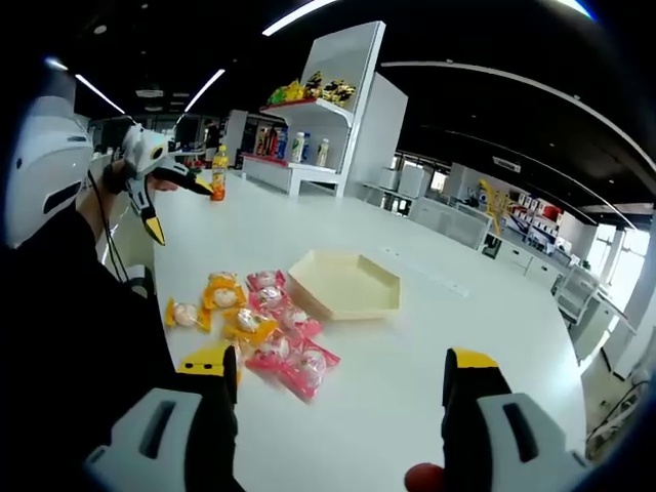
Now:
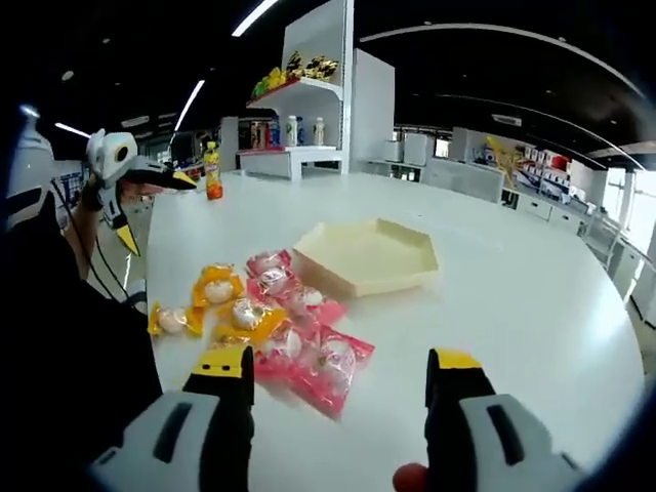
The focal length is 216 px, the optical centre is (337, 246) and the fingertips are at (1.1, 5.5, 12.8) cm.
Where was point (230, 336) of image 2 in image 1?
[236, 336]
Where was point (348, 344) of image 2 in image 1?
[322, 354]
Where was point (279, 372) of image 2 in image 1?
[272, 367]
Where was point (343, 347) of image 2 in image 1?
[319, 356]
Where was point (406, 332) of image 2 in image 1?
[366, 352]
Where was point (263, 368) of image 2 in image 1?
[260, 363]
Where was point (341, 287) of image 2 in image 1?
[322, 311]
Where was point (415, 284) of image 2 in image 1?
[380, 316]
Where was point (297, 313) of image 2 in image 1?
[287, 326]
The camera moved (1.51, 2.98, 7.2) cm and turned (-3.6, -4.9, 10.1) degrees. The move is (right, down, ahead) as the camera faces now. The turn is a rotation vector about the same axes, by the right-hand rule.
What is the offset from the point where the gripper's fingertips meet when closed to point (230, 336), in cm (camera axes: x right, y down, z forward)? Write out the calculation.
In image 1: (236, 336)
Lens distortion: large, but it mostly cancels out here
Without the rotation = (236, 336) rotated by (3.6, 4.9, -10.1) degrees = (275, 332)
Shift in x = 275 - 230 = 45 px
Pixels from centre = 275 - 337 = -62 px
Depth = (focal length * move right - pixels from centre * move ahead) / shift = (216 * 1.51 - (-62) * 7.2) / 45 = (326.16 - (-446.4)) / 45 = 772.56 / 45 = 17.2 cm
Right of the camera: about -10.1 cm
Down from the camera: about 8.5 cm
Offset = (right, down, depth) - fingertips = (-10.1, 8.5, 17.2) - (1.1, 5.5, 12.8) = (-11.2, 3.0, 4.4) cm
Between the fingers? no
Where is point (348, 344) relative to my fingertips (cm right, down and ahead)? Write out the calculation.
In image 1: (322, 354)
Lens distortion: small
Without the rotation = (322, 354) rotated by (3.6, 4.9, -10.1) degrees = (358, 337)
Shift in x = 358 - 348 = 10 px
Pixels from centre = 358 - 337 = 21 px
Depth = (focal length * move right - pixels from centre * move ahead) / shift = (216 * 1.51 - 21 * 7.2) / 10 = (326.16 - 151.2) / 10 = 174.96 / 10 = 17.5 cm
Right of the camera: about 0.9 cm
Down from the camera: about 8.5 cm
Offset = (right, down, depth) - fingertips = (0.9, 8.5, 17.5) - (1.1, 5.5, 12.8) = (-0.2, 3.0, 4.7) cm
Between the fingers? no
